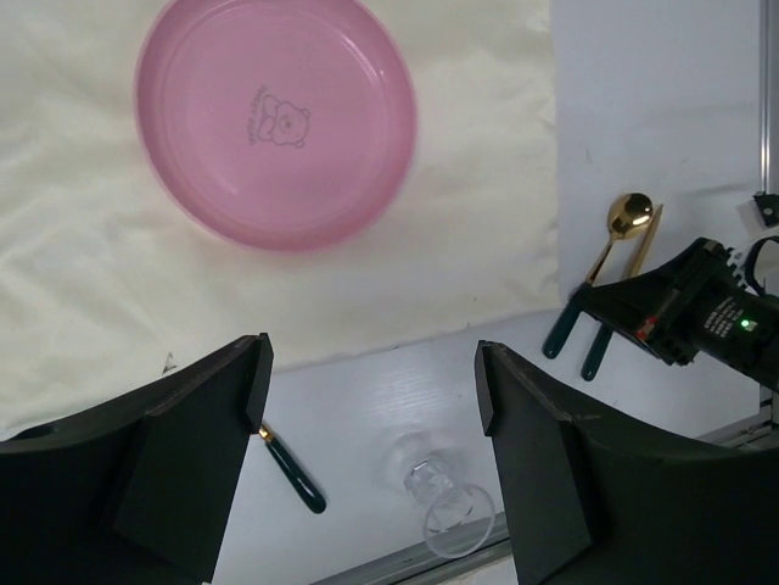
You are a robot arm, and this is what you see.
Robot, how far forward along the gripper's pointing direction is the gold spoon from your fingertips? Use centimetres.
The along-axis distance from the fingertips to the gold spoon works out to 27.6 centimetres.
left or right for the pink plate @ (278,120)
The pink plate is positioned to the gripper's left.
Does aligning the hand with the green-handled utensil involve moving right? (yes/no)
no
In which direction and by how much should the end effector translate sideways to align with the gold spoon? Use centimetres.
Measured left/right from the fingertips, the gold spoon sits 23.7 centimetres right.
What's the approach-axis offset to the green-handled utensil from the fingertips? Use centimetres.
Along where the gripper points, the separation between its tips and the green-handled utensil is 6.4 centimetres.
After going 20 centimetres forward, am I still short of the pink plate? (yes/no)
yes
